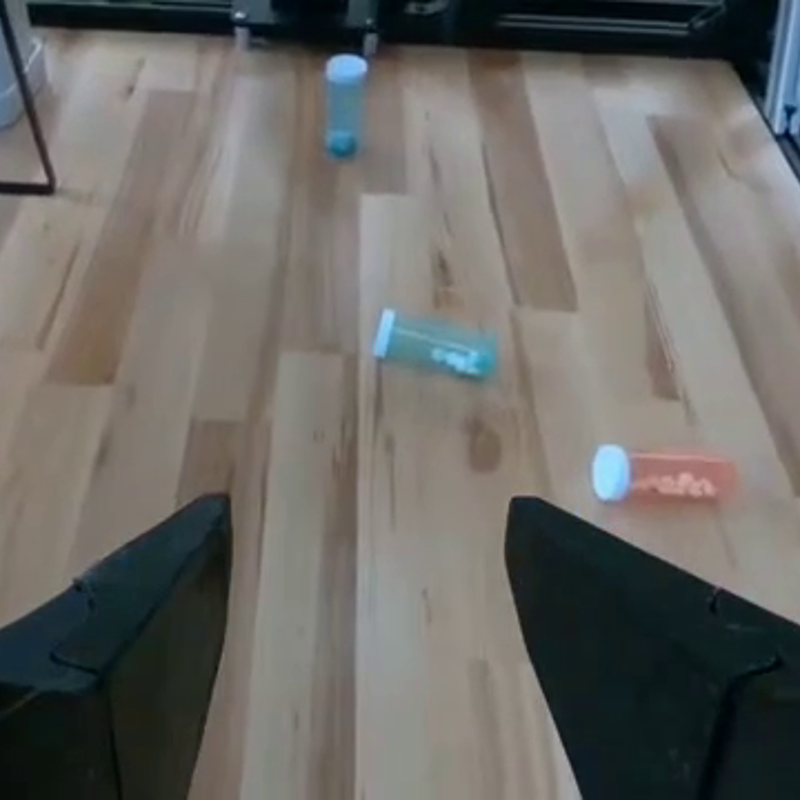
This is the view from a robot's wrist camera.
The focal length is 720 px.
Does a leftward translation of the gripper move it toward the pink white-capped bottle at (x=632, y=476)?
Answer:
no
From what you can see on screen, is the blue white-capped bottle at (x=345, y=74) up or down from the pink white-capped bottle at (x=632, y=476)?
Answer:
up
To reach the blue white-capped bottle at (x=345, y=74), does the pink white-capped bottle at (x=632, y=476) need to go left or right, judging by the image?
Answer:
left
